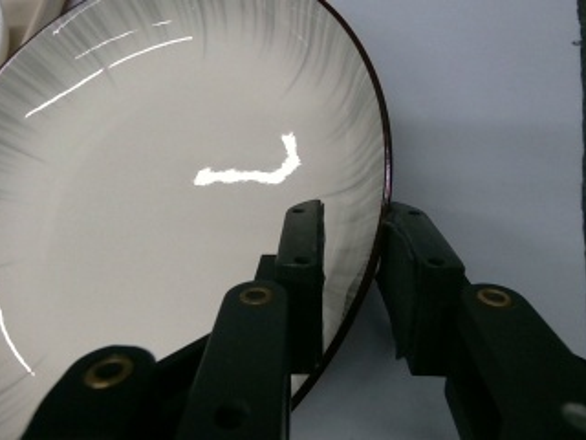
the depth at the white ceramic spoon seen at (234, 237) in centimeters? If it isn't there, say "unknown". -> unknown
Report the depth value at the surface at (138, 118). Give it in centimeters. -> 16.9cm
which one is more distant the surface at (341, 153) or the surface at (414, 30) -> the surface at (414, 30)
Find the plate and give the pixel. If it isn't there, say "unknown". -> (158, 228)
